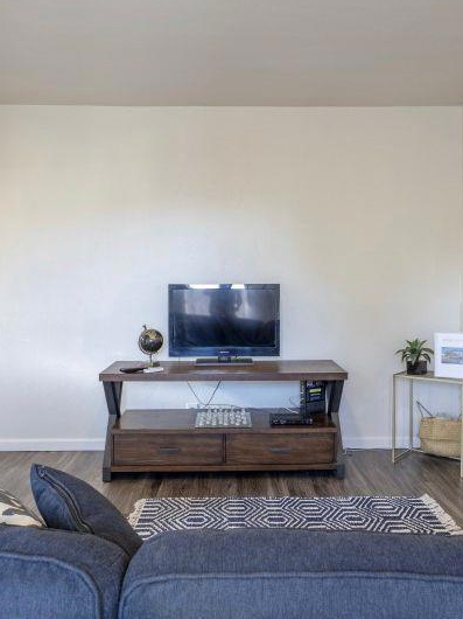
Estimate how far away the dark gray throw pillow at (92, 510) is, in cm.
104.9
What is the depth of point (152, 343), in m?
3.730
